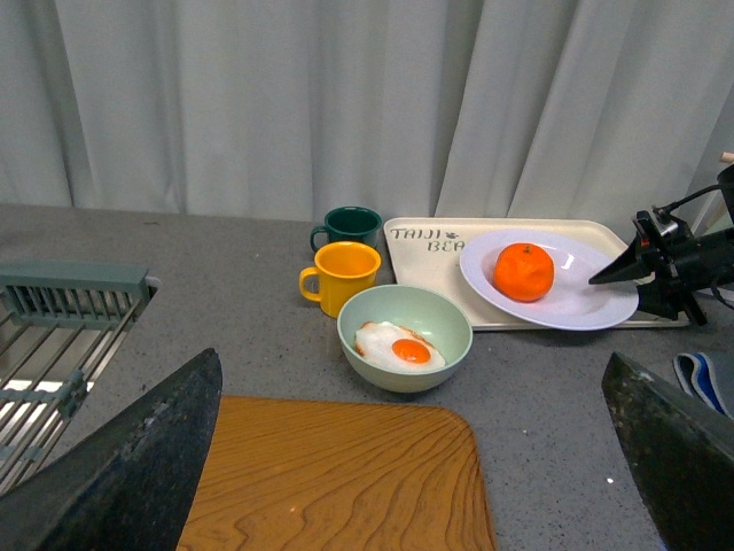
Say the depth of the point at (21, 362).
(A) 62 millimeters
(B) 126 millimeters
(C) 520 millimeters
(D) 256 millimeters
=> C
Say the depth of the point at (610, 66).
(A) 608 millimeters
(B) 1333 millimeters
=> A
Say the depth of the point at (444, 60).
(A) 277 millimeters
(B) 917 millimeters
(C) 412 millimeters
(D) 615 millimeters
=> D
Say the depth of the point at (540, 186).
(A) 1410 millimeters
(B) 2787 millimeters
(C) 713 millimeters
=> C
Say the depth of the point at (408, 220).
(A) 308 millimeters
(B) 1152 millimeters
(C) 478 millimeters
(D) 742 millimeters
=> D
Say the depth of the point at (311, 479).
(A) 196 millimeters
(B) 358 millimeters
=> B
